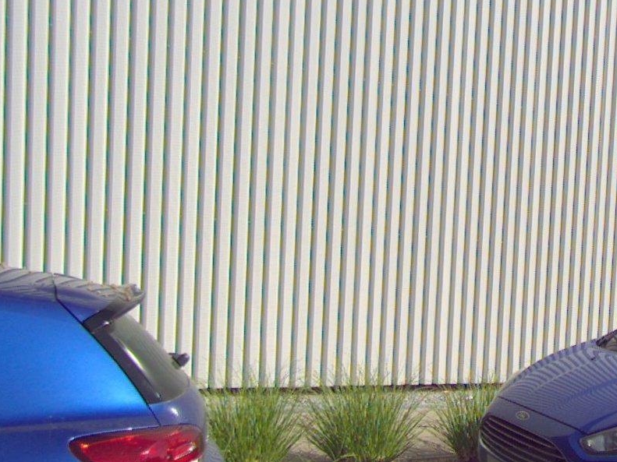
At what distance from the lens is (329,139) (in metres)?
7.53

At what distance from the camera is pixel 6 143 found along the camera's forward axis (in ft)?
22.3

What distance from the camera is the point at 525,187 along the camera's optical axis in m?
8.15

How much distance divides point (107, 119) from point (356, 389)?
128 inches

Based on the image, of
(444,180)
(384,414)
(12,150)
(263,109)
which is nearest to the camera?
(384,414)

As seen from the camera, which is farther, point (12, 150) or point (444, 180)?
point (444, 180)

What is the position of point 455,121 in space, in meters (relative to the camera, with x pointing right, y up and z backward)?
(1.52, 1.09, -7.91)

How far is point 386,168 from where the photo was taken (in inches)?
302

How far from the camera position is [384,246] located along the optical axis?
7653 millimetres

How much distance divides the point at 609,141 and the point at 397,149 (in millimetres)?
2628

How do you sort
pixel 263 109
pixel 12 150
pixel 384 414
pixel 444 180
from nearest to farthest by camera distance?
1. pixel 384 414
2. pixel 12 150
3. pixel 263 109
4. pixel 444 180

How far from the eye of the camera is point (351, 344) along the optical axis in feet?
24.8

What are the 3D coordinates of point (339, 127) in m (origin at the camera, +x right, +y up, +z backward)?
(0.32, 0.94, -7.52)

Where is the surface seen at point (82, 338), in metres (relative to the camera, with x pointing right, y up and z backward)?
(-0.69, -0.33, -2.59)

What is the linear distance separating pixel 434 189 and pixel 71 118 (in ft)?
10.8

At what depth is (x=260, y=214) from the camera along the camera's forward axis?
24.0ft

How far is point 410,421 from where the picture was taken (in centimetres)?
599

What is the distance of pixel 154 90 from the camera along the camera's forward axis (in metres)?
7.09

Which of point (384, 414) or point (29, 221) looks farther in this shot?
point (29, 221)

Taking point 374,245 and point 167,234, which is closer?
point 167,234

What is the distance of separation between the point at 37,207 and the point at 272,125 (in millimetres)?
2045

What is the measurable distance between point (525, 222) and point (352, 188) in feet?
6.54

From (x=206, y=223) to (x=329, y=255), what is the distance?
1169mm
